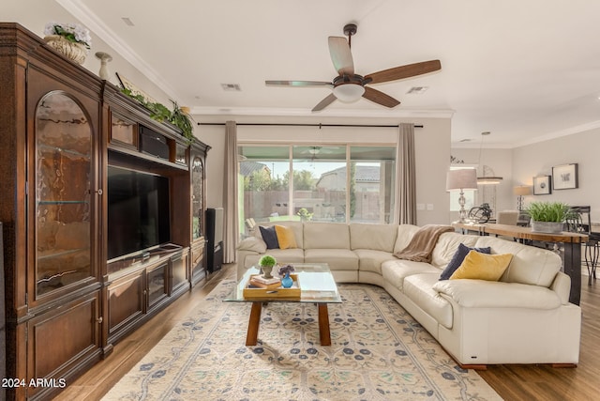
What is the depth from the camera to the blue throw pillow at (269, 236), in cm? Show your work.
Opposite edges: (267, 227), (272, 249)
Physical size across the view: about 33.5 cm
Size in the image = sqrt((272 - 267)^2 + (249 - 227)^2) = 23 px
Focal length: about 300 px
Depth = focal length * physical size / size in the image = 300 * 33.5 / 23 = 437.0 cm
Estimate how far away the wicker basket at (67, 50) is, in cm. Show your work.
Opposite edges: (44, 37), (86, 58)
Physical size across the view: about 29.7 cm
Size in the image = sqrt((86 - 44)^2 + (58 - 37)^2) = 47 px
Depth = focal length * physical size / size in the image = 300 * 29.7 / 47 = 189.6 cm
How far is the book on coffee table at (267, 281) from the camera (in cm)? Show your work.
Opposite edges: (250, 279), (280, 282)
Physical size across the view: about 26.8 cm
Size in the image = sqrt((280 - 250)^2 + (282 - 279)^2) = 30 px
Depth = focal length * physical size / size in the image = 300 * 26.8 / 30 = 268.0 cm
